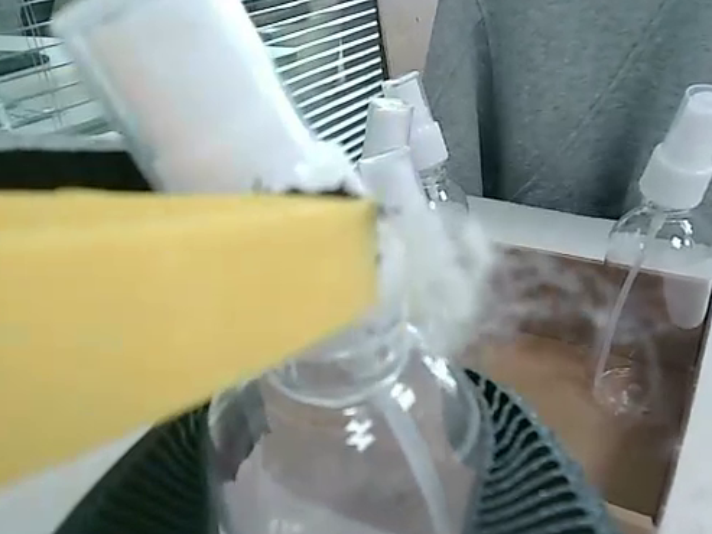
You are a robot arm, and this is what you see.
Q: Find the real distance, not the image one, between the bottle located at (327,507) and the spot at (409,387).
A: 2.4 cm.
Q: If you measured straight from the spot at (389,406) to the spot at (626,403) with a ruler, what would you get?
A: 29.3 cm.
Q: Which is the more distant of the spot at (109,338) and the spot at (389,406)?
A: The spot at (389,406).
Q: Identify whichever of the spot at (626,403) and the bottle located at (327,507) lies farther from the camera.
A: The spot at (626,403).
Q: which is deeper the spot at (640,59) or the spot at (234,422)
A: The spot at (640,59).
